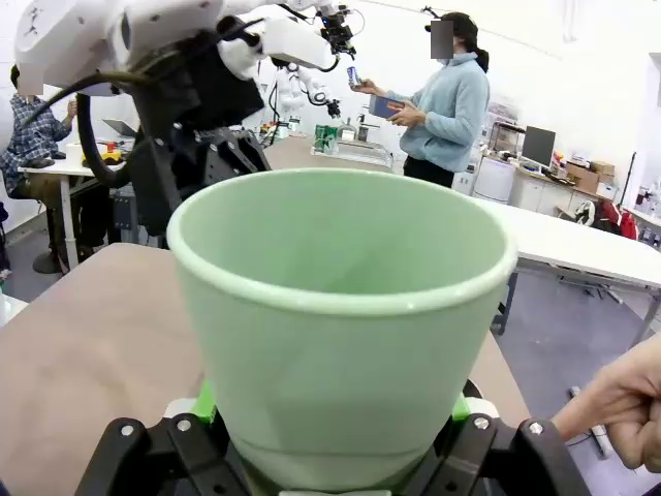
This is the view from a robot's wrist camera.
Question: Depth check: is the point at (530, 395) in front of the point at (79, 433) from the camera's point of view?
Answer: No

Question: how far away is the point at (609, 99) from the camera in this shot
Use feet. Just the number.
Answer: 10.4

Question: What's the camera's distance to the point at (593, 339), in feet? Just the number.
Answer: 7.2

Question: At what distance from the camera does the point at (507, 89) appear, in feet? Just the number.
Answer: 13.7

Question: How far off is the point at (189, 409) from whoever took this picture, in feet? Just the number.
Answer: 0.3

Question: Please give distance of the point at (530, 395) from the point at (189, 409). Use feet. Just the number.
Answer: 6.5

